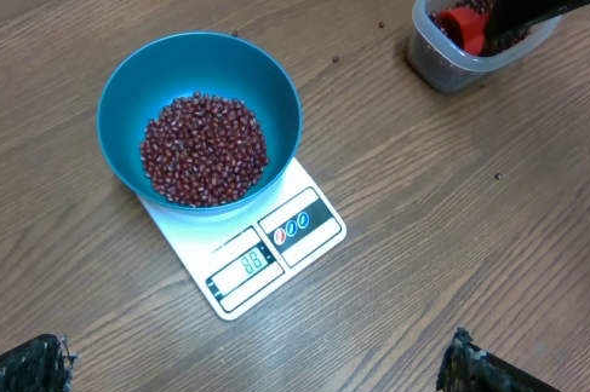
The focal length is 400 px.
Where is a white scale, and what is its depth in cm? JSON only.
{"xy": [245, 248], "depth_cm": 37.5}
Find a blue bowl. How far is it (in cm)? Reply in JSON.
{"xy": [206, 62], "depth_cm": 37.0}
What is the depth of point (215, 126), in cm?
37.5
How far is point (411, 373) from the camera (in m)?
0.369
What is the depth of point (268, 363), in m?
0.364
